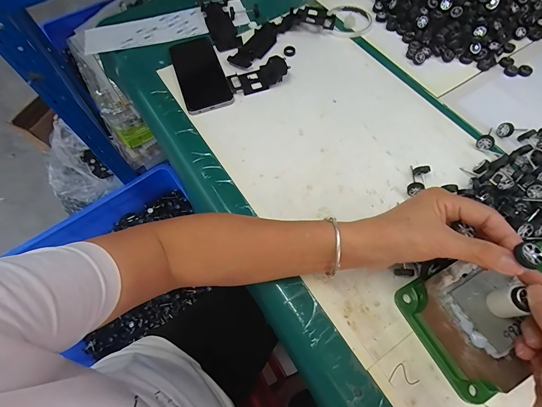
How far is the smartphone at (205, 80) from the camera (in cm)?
48.6
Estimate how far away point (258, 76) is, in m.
0.464
